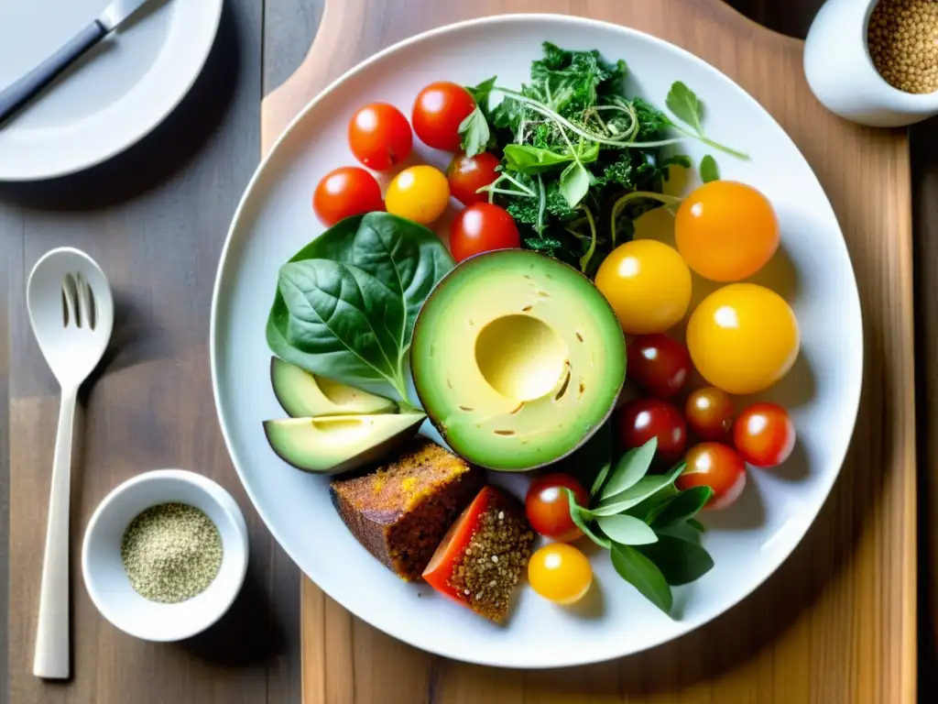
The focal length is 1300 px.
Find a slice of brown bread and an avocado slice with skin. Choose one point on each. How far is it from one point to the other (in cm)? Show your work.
Slice of brown bread: pixel (406, 504), depth ≈ 50.3 cm
Avocado slice with skin: pixel (516, 358), depth ≈ 51.3 cm
Difference in the image plane ≈ 7.1 cm
Depth difference = 51.3 - 50.3 = 1.0 cm
Total distance = √(difference in the image plane² + depth difference²) = √(7.1² + 1.0²) = 7.2 cm
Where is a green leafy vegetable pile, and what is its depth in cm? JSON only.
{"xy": [581, 152], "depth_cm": 50.8}
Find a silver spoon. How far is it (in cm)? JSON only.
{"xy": [71, 363], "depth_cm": 57.3}
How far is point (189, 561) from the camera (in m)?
0.55
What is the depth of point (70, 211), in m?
0.59
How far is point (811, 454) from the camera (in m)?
0.52
